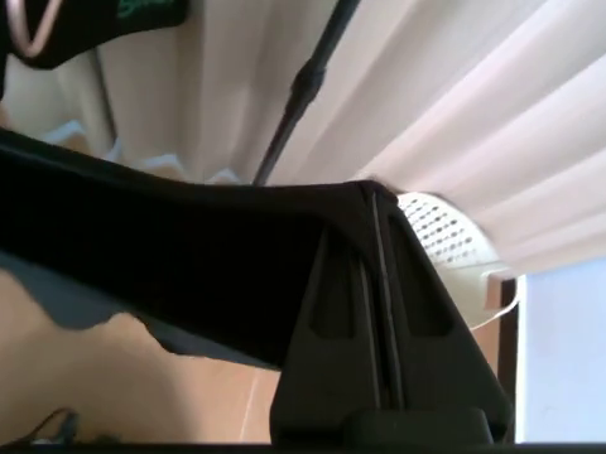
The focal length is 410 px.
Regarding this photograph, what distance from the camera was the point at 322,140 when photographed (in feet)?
3.509

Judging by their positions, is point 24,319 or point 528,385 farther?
point 528,385

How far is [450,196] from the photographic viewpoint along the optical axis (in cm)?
110.9

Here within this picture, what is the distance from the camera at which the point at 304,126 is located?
96.0 centimetres

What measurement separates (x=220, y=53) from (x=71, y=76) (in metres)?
0.363

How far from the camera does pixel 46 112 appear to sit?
1.135 m

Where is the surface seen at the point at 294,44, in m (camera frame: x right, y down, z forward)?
(-0.013, -0.322, 0.726)

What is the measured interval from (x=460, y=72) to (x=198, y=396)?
1008 mm

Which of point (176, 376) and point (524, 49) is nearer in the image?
point (524, 49)

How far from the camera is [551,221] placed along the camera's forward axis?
1.052 metres

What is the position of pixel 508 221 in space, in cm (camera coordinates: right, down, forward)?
(58.4, -1.6, 112.3)

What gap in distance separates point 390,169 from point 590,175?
0.458 metres

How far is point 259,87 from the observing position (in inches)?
35.28

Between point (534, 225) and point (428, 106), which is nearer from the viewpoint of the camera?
point (428, 106)

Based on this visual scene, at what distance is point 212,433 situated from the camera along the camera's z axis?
1105 mm

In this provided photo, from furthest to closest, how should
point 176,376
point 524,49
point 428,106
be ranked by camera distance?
point 176,376 → point 428,106 → point 524,49

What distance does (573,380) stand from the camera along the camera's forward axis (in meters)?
1.132

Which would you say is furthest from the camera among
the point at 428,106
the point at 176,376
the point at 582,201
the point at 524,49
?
the point at 176,376

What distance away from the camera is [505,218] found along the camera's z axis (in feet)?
3.653

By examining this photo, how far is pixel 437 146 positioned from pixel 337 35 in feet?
1.889

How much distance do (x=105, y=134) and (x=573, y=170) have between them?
114.0 centimetres

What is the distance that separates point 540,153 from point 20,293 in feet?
4.215

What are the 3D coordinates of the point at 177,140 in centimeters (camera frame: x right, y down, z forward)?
(-34.5, -24.0, 116.7)
